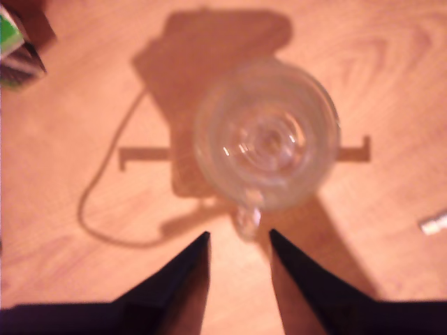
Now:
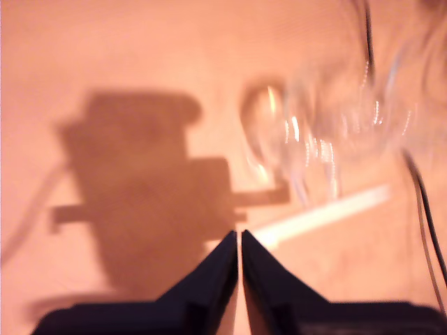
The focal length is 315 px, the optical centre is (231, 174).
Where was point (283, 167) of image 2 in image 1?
out of view
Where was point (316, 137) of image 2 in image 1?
out of view
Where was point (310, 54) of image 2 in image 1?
out of view
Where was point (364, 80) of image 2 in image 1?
out of view
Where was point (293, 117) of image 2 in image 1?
out of view
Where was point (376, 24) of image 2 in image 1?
out of view
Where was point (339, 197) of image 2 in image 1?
out of view
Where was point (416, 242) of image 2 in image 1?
out of view
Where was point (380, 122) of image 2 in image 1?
out of view
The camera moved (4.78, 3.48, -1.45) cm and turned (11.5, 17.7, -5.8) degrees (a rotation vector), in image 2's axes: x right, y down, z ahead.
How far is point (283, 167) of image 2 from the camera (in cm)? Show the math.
Same point in image 1: out of view, so can't triangulate
Estimated depth ~ 28.3 cm
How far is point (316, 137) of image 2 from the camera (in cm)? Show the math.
Same point in image 1: out of view, so can't triangulate
Estimated depth ~ 29.3 cm
